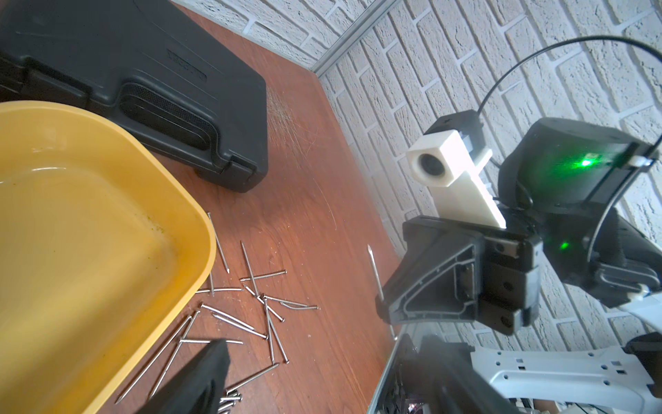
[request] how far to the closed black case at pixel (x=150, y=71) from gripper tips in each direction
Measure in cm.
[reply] left: 17.2, up: 10.2 and forward: 20.0
